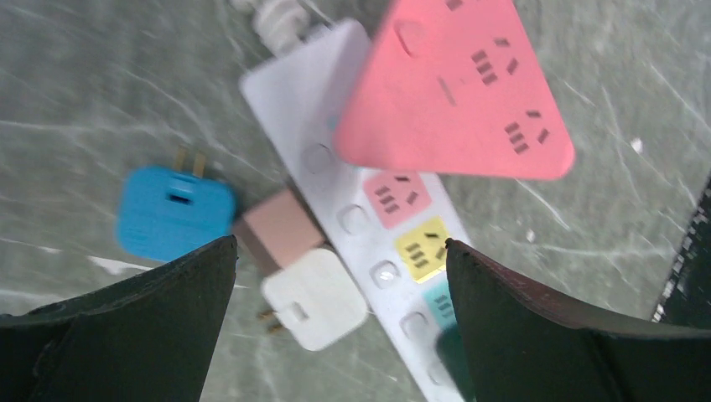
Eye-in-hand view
To get to the blue folding extension socket seen at (x=179, y=205), does the pink power strip seen at (x=453, y=112) need to travel up or down in the frame?
Answer:
down
which way from the jaws is the blue folding extension socket seen at (x=179, y=205) in the image, right or left?
Answer:
left
Based on the image, should the gripper go right or left to steer clear of the pink power strip seen at (x=453, y=112)?
Answer:
left
Would going 6.5 inches forward take the gripper's fingertips beyond the pink power strip seen at (x=453, y=112)?
Answer:
yes
